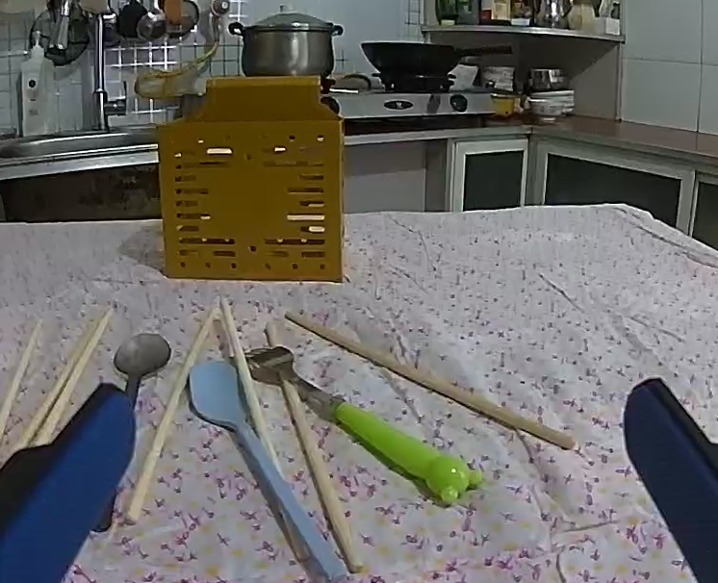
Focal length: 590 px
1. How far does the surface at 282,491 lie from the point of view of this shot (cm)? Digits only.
23.5
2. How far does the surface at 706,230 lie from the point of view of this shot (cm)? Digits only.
129.9
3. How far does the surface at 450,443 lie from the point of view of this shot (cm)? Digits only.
28.1
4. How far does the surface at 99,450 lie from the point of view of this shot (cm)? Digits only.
9.2
